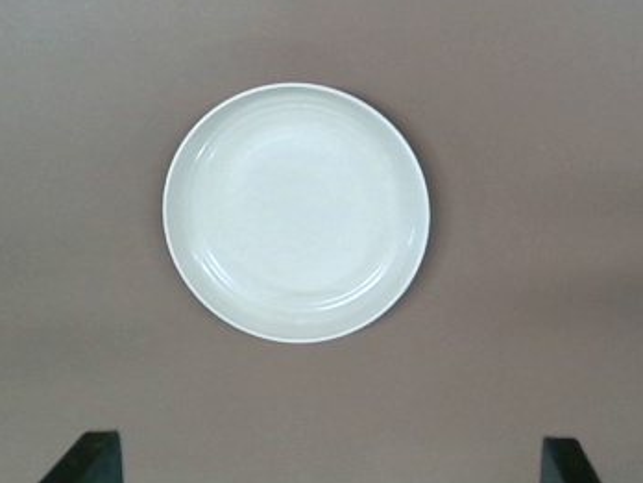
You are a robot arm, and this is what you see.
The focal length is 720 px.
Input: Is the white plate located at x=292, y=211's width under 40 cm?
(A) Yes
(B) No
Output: (A) Yes
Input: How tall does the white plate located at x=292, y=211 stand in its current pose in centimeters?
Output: 1.8 cm
